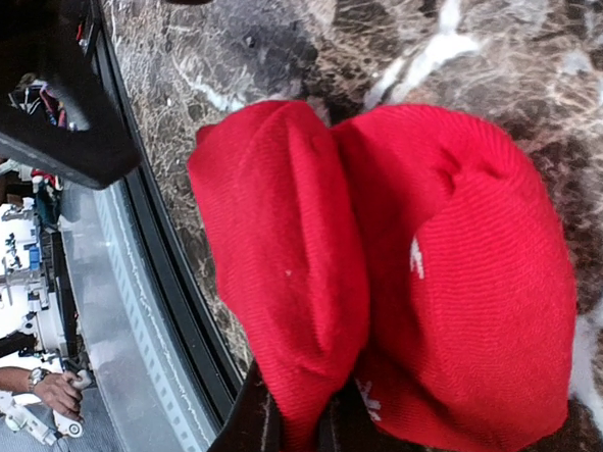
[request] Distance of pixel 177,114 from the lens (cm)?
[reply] roughly 15.6 cm
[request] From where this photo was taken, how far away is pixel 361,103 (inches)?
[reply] roughly 3.2 in
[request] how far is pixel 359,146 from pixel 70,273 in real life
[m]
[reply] roughly 0.645 m
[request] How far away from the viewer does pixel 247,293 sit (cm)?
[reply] roughly 6.4 cm
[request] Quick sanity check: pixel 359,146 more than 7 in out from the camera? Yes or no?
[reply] no
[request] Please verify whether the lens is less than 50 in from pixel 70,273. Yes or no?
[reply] yes
